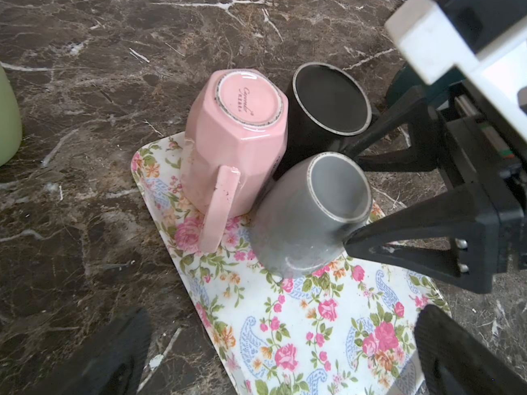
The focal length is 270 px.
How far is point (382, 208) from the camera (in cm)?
33.5
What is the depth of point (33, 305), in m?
0.187
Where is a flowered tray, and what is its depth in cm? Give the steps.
Pixel: (316, 344)
Edge pixels: (164, 244), (418, 389)
Span in pixels = √((418 − 164)² + (389 − 244)²) = 292 px
Physical span ≈ 24.5 cm
Depth = focal length × physical span / span in pixels = 270 × 24.5 / 292 = 22.7 cm
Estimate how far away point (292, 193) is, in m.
0.192
